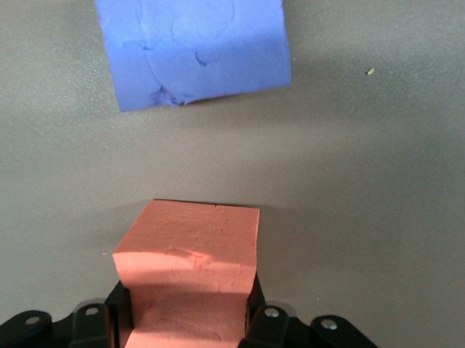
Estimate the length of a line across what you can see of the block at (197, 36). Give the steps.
Physical span ≈ 6.0 cm
Endpoints: (105, 47), (284, 27)
Span in pixels = √((284 − 105)² + (47 − 27)²) = 180 px
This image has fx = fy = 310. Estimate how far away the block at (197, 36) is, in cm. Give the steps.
Depth = focal length × physical span / span in pixels = 310 × 6.0 / 180 = 10.3 cm
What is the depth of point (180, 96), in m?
0.11
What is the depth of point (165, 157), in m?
0.17
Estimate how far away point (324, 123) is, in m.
0.17
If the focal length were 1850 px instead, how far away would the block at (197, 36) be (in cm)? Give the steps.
Depth = focal length × physical span / span in pixels = 1850 × 6.0 / 180 = 61.7 cm
